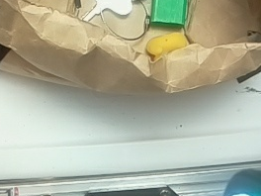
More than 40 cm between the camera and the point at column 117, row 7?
Nope
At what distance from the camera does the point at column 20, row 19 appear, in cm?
18 cm
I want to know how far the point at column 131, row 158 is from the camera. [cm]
28 cm
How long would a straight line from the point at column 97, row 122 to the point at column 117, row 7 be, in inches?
4 in
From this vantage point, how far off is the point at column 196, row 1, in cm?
30 cm
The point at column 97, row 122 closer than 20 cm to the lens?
Nope
